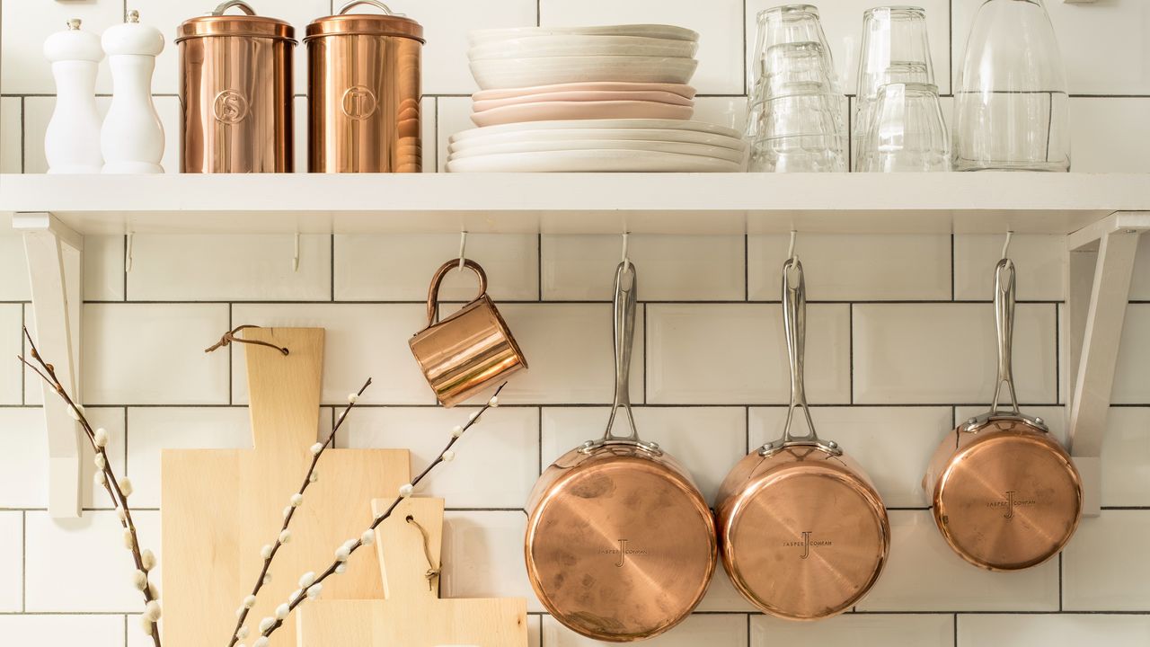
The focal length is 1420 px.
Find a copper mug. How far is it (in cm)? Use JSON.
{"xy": [464, 343], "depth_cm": 138.4}
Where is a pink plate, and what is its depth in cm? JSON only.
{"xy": [579, 110], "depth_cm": 127.2}
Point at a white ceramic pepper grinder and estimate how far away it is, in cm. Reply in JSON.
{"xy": [132, 99], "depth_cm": 129.2}
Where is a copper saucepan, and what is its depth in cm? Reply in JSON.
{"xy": [618, 524], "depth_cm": 138.4}
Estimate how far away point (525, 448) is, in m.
1.46
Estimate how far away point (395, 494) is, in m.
1.44
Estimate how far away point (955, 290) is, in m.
1.47
